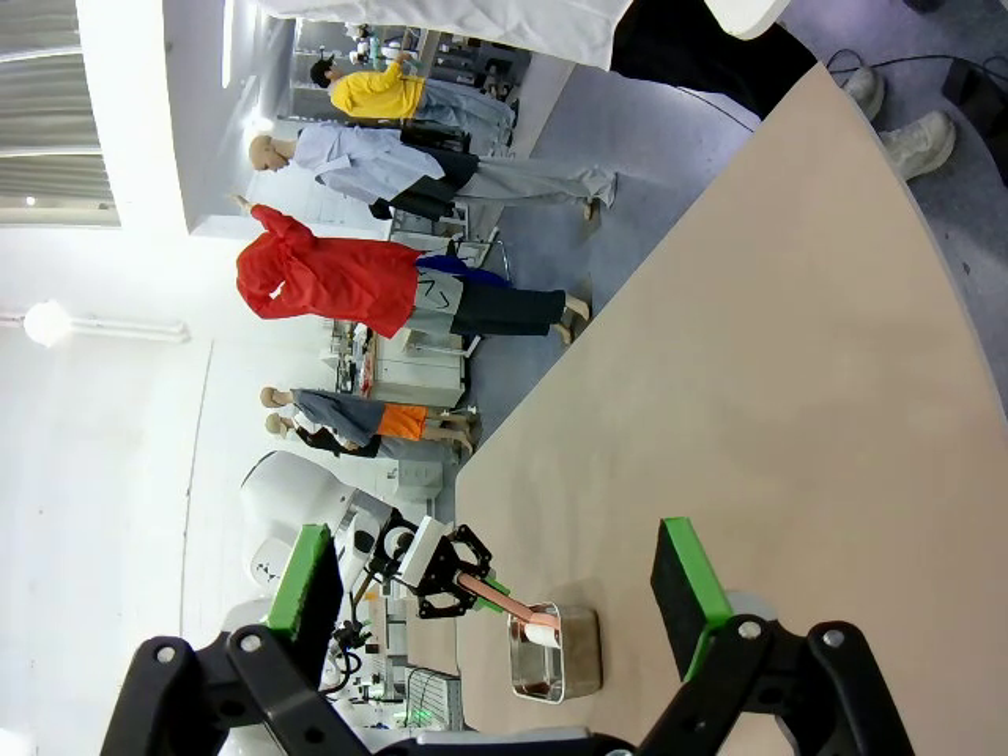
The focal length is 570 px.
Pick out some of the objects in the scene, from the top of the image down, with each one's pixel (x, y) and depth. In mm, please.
- white sneaker: [865, 87], 1074 mm
- white sneaker: [922, 147], 938 mm
- red jacket: [289, 271], 2407 mm
- mannequin: [386, 287], 2544 mm
- white cabinet: [402, 374], 4686 mm
- mannequin: [356, 419], 4541 mm
- mannequin: [276, 424], 4638 mm
- metal container: [539, 673], 745 mm

